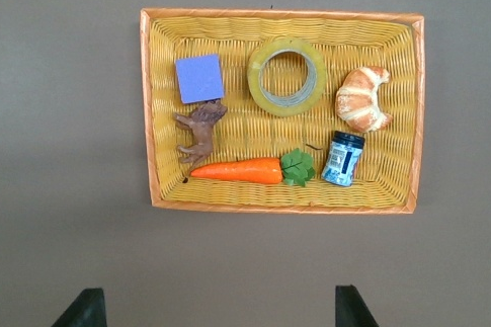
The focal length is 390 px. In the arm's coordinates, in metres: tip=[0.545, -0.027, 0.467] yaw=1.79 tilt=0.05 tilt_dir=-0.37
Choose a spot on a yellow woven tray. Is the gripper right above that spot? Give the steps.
Yellow woven tray: pixel (155, 108)
Spot straight below the gripper: (245, 142)
Error right in the image ~ -0.126 m
Error up in the image ~ 0.058 m
Image right, in the arm's axes = (cos(yaw), sin(yaw)) = (cos(1.79), sin(1.79)) = (-0.217, 0.976)
Image up, in the arm's axes = (-sin(yaw), cos(yaw)) = (-0.976, -0.217)
Move = error right * image right + error up * image up = -0.126 * (-0.217, 0.976) + 0.058 * (-0.976, -0.217) = (-0.029, -0.136) m
Target = tip + move = (0.545, -0.027) + (-0.029, -0.136) = (0.516, -0.163) m
Distance to move = sqrt((-0.029)**2 + (-0.136)**2) = 0.139 m
Lined up (within 0.02 m)? 0.139 >= 0.02, so no
